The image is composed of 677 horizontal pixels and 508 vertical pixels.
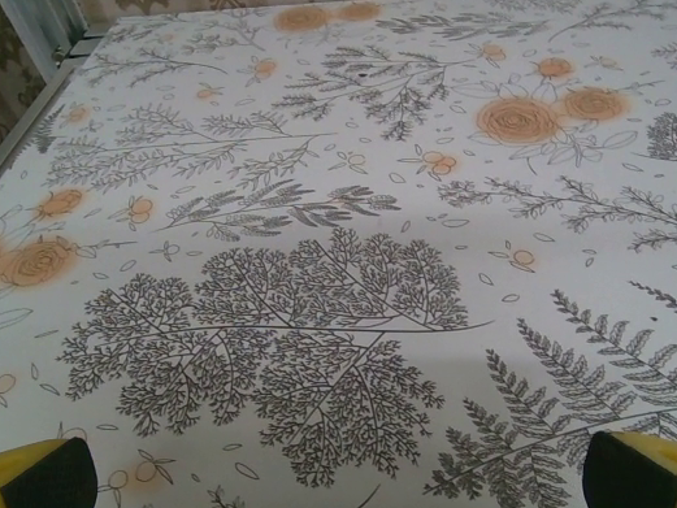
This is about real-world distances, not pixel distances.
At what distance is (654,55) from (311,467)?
291mm

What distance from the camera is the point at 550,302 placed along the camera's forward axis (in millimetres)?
189

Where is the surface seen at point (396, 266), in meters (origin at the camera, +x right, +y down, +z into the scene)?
(0.024, 0.005, 0.206)

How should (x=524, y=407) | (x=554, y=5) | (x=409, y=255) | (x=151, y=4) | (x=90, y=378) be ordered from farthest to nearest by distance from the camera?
(x=151, y=4) > (x=554, y=5) > (x=409, y=255) > (x=90, y=378) > (x=524, y=407)

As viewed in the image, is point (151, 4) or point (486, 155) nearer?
point (486, 155)

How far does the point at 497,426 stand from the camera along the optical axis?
0.16m

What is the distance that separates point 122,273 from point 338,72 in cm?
17.7

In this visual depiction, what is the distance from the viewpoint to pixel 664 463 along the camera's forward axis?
0.245 ft

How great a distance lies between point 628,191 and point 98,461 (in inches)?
9.25

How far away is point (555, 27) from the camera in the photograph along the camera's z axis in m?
0.32

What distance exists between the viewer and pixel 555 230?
0.21 m

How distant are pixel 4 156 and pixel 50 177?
0.245 ft

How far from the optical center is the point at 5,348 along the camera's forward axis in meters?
0.20

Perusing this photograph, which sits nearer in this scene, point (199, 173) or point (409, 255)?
point (409, 255)

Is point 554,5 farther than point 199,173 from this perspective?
Yes

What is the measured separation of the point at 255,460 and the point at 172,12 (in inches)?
15.27

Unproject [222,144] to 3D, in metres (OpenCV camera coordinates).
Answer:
(-0.062, -0.059, 0.273)

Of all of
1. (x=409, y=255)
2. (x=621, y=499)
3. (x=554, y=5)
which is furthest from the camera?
(x=554, y=5)

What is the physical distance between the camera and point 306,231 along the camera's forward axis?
0.22m

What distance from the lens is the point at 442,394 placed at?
16.8cm

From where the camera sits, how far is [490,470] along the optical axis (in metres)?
0.15

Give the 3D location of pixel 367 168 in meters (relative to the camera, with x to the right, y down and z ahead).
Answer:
(0.014, -0.042, 0.249)

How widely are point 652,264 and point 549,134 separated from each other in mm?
87
